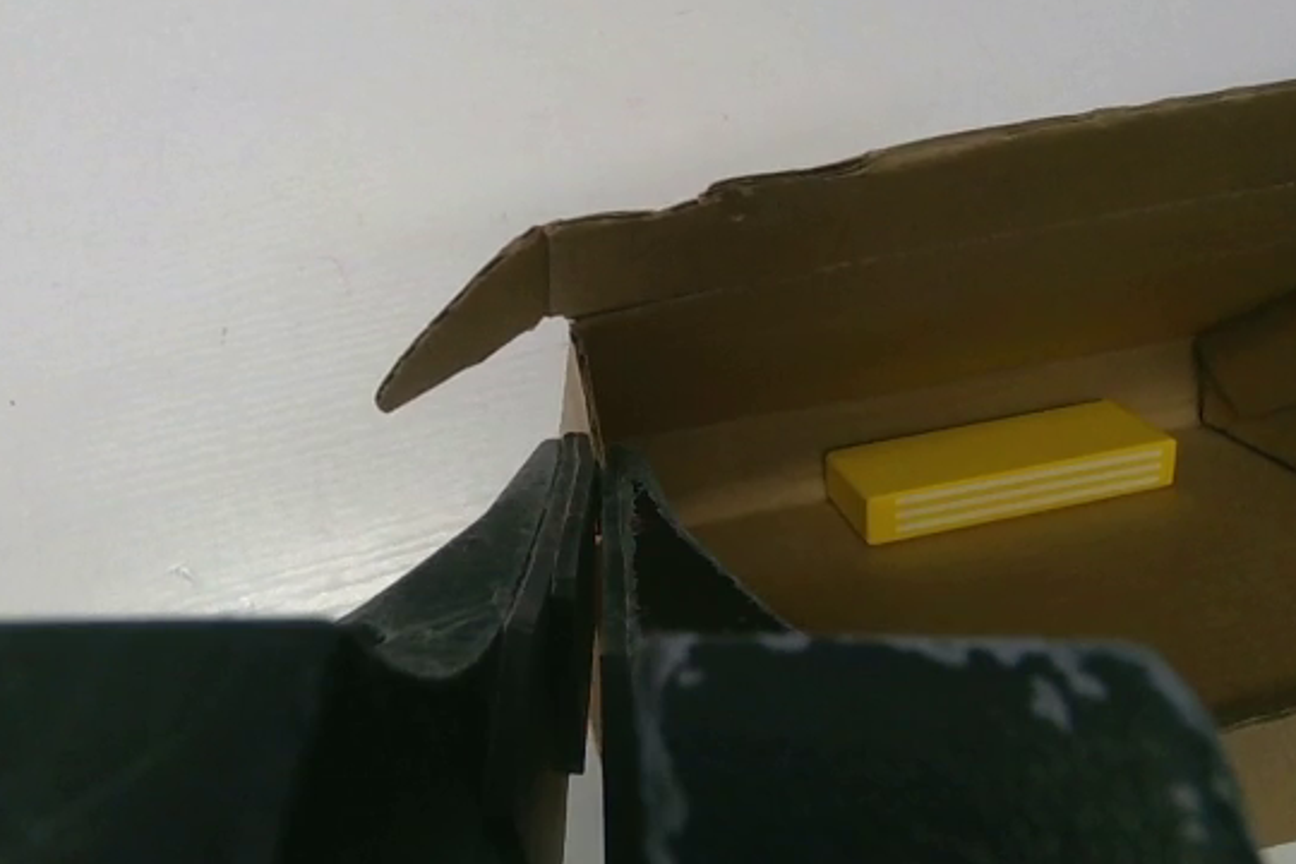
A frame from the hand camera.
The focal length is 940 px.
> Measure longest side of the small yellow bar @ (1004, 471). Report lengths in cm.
8.7
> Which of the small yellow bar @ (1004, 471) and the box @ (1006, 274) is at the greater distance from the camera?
small yellow bar
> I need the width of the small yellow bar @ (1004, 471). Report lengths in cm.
2.5
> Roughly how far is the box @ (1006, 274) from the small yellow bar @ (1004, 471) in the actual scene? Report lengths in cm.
7.4
